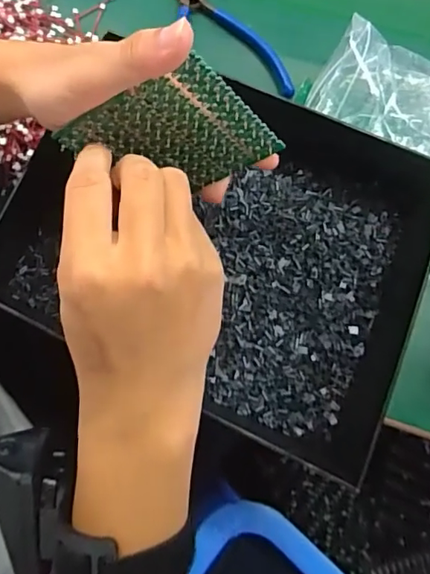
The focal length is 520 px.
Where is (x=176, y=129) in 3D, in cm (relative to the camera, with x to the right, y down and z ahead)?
(-2.0, -8.0, 25.0)

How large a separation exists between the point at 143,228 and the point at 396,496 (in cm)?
60.4

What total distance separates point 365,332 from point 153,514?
0.572ft

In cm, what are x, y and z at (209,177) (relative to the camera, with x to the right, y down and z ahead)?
(-0.4, -6.3, 28.2)

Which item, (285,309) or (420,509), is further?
(420,509)

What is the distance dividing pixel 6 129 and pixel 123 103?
173mm

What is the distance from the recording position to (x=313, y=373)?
352 millimetres

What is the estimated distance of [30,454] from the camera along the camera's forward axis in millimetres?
279

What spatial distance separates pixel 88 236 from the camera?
0.206 meters

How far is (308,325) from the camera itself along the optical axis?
35.1 centimetres

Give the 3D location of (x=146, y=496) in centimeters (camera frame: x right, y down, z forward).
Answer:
(-3.1, 8.2, 24.8)

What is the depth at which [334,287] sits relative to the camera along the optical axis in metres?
0.351

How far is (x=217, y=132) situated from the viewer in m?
0.253

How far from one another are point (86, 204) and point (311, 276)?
18.2 centimetres

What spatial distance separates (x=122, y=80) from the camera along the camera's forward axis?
0.214 metres

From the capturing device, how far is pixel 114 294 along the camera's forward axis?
205 millimetres

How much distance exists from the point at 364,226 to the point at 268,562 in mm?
360

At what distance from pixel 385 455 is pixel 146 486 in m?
0.571

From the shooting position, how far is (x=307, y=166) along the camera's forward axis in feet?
1.178
